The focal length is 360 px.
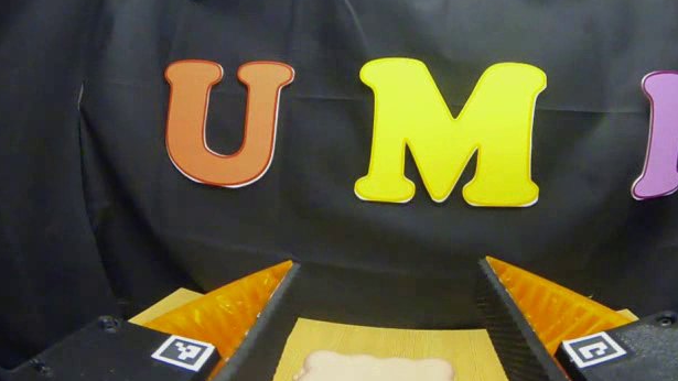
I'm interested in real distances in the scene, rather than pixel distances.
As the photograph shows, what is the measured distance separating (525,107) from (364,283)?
49.8 centimetres

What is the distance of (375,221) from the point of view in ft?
2.16

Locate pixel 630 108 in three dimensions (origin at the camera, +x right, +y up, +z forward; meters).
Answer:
(0.578, 0.154, 0.511)

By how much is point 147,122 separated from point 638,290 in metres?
1.24

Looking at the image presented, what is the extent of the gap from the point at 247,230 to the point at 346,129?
0.32 metres

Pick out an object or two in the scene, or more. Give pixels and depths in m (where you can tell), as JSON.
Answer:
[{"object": "black cloth wall", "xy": [420, 11], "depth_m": 0.557}, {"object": "wooden table", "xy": [487, 352]}]

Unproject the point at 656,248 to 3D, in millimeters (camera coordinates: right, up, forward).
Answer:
(694, -207, 556)

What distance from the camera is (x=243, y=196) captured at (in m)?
0.71

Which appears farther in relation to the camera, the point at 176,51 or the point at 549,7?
the point at 176,51

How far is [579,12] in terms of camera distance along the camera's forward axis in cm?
49.1

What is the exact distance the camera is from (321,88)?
0.63 meters

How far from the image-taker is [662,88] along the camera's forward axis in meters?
0.47

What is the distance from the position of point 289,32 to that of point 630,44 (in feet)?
2.36

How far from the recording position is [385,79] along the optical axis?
59.8 cm

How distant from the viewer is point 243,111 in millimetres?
673

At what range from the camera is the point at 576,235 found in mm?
585

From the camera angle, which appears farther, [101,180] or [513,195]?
[101,180]

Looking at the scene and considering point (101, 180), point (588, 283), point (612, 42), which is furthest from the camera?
point (101, 180)
